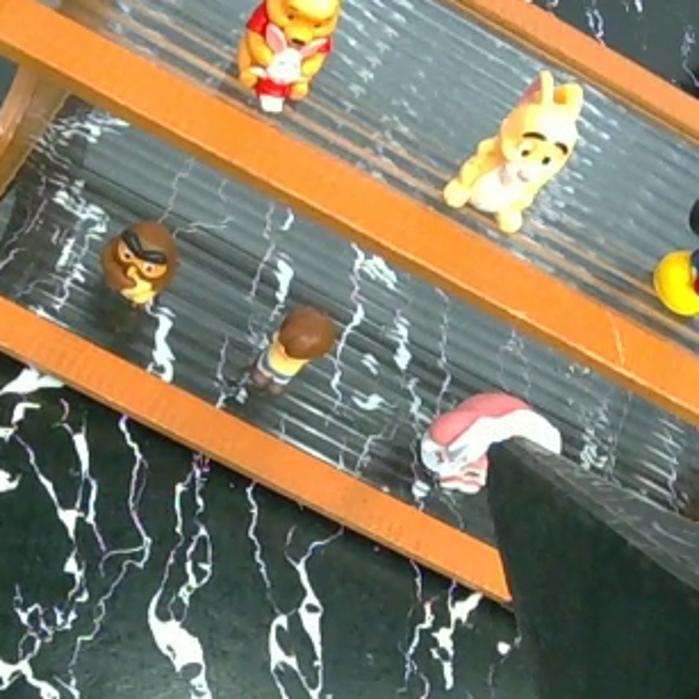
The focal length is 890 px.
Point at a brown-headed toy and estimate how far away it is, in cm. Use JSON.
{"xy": [142, 260], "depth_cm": 37.5}
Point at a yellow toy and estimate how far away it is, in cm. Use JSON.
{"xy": [517, 153], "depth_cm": 28.2}
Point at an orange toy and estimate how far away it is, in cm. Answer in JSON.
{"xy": [290, 26], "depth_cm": 27.8}
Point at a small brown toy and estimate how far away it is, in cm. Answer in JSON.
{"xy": [306, 344], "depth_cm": 37.2}
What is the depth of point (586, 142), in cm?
34.6
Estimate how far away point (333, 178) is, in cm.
29.4
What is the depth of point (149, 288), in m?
0.388
